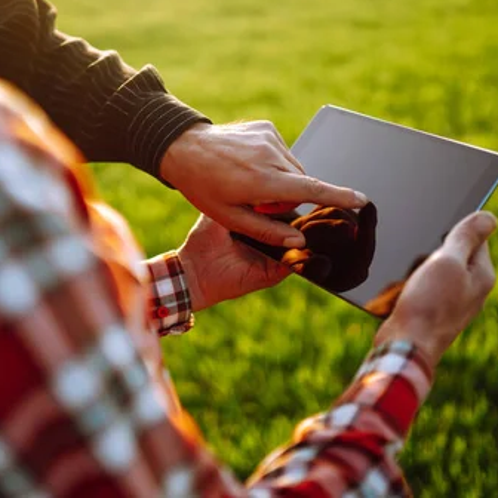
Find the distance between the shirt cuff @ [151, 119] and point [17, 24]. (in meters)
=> 0.16 metres.
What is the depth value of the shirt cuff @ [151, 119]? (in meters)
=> 1.21 metres.
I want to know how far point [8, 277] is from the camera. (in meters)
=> 0.76 metres.
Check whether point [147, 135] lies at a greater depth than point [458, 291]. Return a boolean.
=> True
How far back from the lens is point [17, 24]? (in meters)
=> 1.25 metres.
